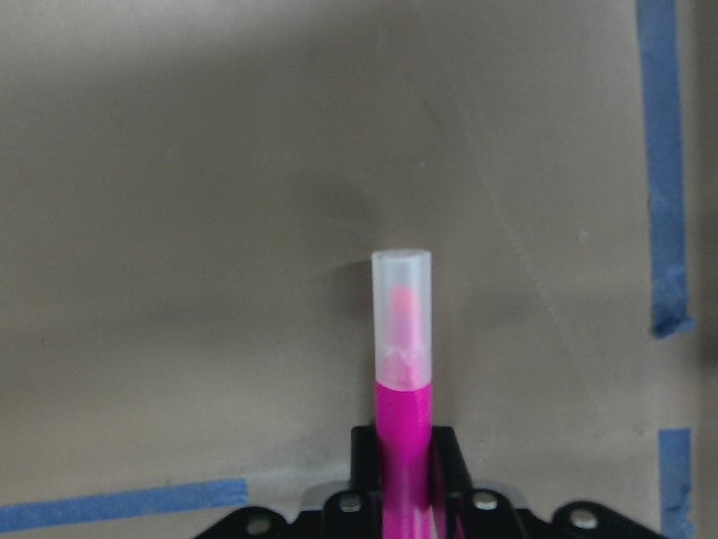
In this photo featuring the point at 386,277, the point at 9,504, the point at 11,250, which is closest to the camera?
the point at 386,277

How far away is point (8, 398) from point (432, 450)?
0.455 ft

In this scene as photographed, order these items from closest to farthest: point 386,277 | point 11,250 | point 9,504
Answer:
point 386,277 → point 11,250 → point 9,504

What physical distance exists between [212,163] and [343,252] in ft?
0.15

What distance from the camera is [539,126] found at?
14.8 cm

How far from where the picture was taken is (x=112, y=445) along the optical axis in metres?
0.17

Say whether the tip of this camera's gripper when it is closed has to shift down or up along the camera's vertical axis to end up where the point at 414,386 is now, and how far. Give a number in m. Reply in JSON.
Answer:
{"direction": "up", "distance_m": 0.027}

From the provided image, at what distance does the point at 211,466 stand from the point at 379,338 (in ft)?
0.26

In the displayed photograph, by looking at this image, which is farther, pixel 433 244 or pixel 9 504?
pixel 9 504

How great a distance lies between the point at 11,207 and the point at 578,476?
7.82 inches

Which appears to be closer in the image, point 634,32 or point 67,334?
point 634,32

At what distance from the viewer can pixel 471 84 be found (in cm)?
14.6

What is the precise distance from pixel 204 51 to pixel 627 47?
0.12m

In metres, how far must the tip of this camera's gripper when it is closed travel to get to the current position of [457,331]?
0.04

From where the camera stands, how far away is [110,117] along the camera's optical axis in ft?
0.49

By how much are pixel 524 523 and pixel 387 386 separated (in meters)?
0.05

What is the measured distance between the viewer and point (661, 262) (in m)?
0.16

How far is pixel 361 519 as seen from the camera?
0.352ft

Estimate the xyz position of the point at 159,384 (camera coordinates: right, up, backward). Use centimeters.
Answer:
(-6.5, -3.7, -16.8)

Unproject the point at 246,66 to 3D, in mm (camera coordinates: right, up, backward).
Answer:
(-33, 58, -146)

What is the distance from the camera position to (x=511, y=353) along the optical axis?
163mm

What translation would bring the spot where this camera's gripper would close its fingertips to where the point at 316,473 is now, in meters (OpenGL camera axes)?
(-0.028, -0.010, -0.014)

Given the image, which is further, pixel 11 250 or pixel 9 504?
pixel 9 504

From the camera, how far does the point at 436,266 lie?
158 mm

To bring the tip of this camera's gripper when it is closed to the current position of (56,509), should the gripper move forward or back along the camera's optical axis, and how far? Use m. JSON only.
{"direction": "forward", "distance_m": 0.019}

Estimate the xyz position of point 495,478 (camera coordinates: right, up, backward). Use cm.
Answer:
(4.4, -6.9, -17.3)

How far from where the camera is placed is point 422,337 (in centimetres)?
14.1
